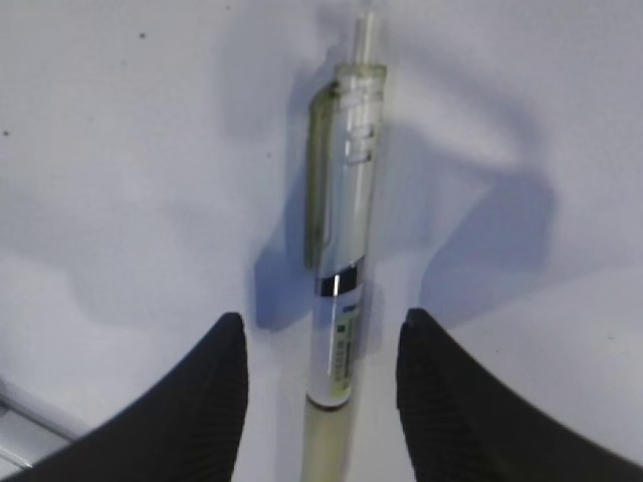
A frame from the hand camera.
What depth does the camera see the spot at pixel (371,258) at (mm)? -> Maybe 123 mm.
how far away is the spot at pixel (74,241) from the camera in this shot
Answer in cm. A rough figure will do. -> The camera is 13 cm from the spot at pixel (74,241).
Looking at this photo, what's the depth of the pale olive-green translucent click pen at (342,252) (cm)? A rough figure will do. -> Roughly 11 cm from the viewpoint.
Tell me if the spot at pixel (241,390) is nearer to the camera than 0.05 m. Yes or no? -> no
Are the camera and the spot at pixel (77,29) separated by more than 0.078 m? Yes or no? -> yes
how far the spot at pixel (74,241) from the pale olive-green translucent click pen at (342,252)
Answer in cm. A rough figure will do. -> Straight line: 7 cm.
